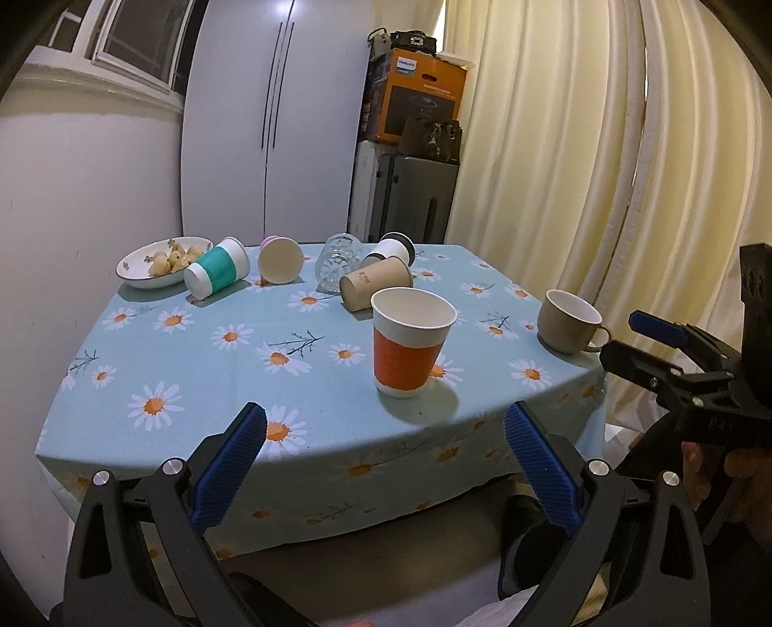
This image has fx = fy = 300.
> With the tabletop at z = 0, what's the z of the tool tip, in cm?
The fingertips are 11.7 centimeters off the tabletop.
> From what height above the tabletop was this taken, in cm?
The lens's height over the tabletop is 21.5 centimeters.
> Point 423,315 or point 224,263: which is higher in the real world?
Of point 423,315 and point 224,263, point 423,315 is higher.
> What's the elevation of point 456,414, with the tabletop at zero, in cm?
Relative to the tabletop, the height of point 456,414 is 0.0 centimeters.
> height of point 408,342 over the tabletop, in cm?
Relative to the tabletop, the height of point 408,342 is 7.4 centimeters.
